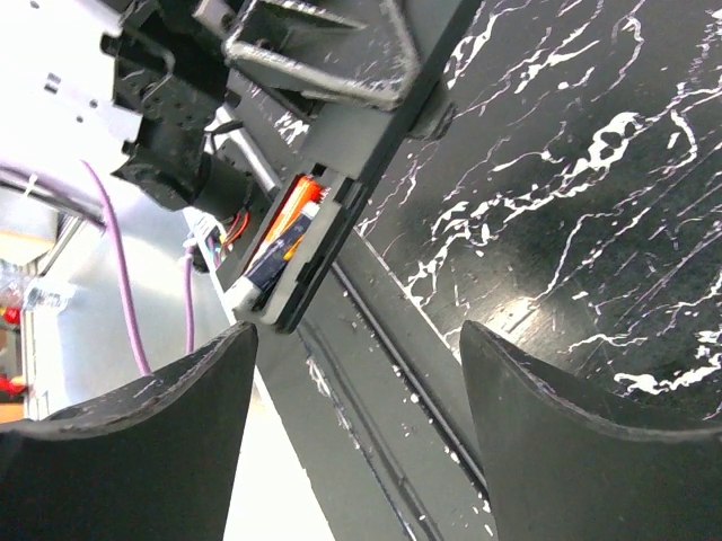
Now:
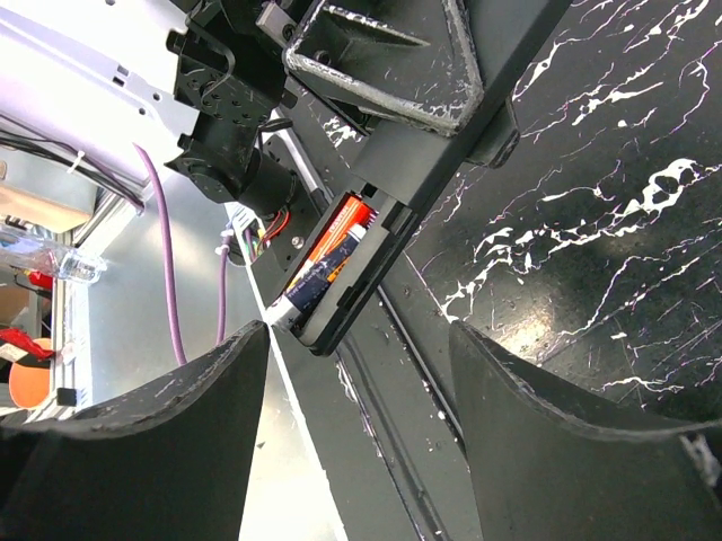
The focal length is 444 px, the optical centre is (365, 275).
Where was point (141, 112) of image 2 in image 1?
[79, 120]
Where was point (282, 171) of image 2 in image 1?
[237, 174]
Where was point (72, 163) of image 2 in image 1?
[25, 189]
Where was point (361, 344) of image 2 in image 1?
[330, 337]
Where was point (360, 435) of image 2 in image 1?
[336, 429]
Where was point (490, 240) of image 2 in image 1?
[446, 217]
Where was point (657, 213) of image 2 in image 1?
[604, 169]
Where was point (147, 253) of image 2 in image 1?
[112, 274]
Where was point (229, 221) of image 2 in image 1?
[190, 230]
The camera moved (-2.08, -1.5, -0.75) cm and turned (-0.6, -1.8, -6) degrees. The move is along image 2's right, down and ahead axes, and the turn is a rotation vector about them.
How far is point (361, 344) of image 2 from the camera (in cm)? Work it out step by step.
In image 1: (330, 337)
Lens distortion: small
Without the rotation = (330, 337) rotated by (0.6, 1.8, 6) degrees = (338, 329)
Parallax in x = 338 − 361 = -23 px
Pixels from centre = 338 − 365 = -27 px
Depth = (focal length × move right − pixels from centre × move ahead) / parallax = (444 × (-2.08) − (-27) × (-0.75)) / (-23) = (-923.52 − 20.25) / (-23) = -943.77 / (-23) = 41.0 cm
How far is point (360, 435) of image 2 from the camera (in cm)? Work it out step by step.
In image 1: (336, 429)
Lens distortion: small
Without the rotation = (336, 429) rotated by (0.6, 1.8, 6) degrees = (334, 420)
Parallax in x = 334 − 360 = -26 px
Pixels from centre = 334 − 365 = -31 px
Depth = (focal length × move right − pixels from centre × move ahead) / parallax = (444 × (-2.08) − (-31) × (-0.75)) / (-26) = (-923.52 − 23.25) / (-26) = -946.77 / (-26) = 36.4 cm
